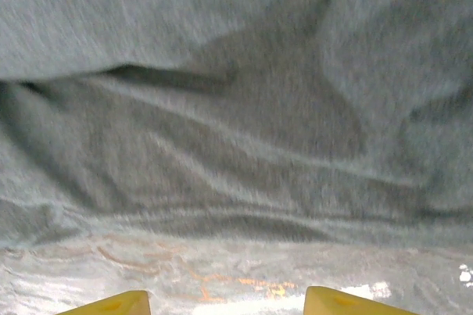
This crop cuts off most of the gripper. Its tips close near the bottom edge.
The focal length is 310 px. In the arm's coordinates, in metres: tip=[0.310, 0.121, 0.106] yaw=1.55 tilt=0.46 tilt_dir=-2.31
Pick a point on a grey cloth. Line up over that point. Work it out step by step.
Grey cloth: pixel (286, 120)
Going straight down, the gripper lands at: (276, 233)
Offset right in the picture ≈ 0.009 m
Offset up in the picture ≈ 0.057 m
Picture right, in the arm's axes = (cos(yaw), sin(yaw)) = (cos(1.55), sin(1.55)) = (0.021, 1.000)
Picture up, in the arm's axes = (-sin(yaw), cos(yaw)) = (-1.000, 0.021)
Move = offset right × picture right + offset up × picture up = 0.009 × (0.021, 1.000) + 0.057 × (-1.000, 0.021) = (-0.057, 0.010) m
Goal = tip + move = (0.310, 0.121) + (-0.057, 0.010) = (0.253, 0.131) m
Distance to move = √((-0.057)² + 0.010²) = 0.058 m
Already lined up (within 0.02 m)? 0.058 ≥ 0.02, so no
